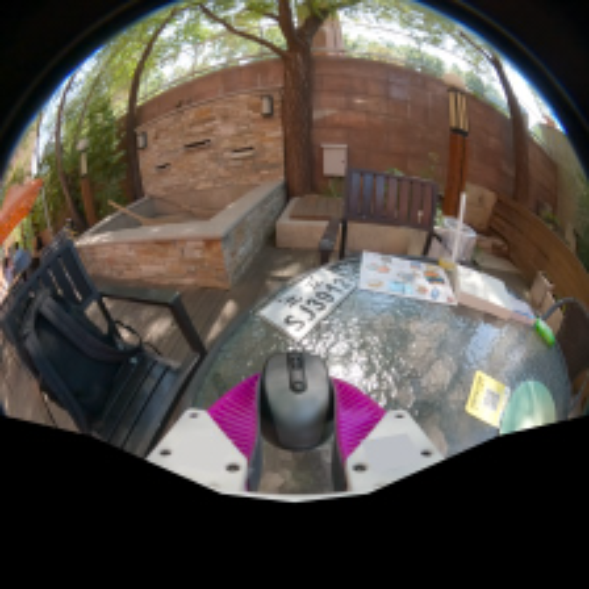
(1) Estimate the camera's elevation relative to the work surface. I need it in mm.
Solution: about 256 mm
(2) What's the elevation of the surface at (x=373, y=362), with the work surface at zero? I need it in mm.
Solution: about 0 mm
